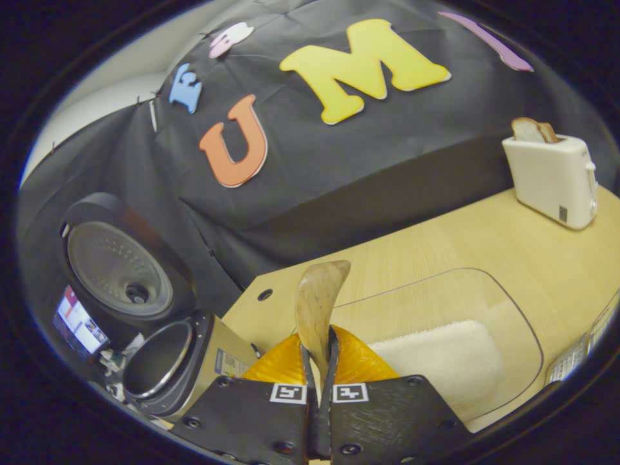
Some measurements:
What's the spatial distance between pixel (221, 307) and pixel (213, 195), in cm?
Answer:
65 centimetres
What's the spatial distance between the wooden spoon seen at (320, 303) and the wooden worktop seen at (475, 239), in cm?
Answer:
40 centimetres
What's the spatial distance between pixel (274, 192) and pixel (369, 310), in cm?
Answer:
48 centimetres
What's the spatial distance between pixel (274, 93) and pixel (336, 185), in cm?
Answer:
38 centimetres
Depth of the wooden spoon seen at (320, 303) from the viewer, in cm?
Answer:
11 centimetres
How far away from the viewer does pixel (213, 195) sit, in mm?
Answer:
780 millimetres
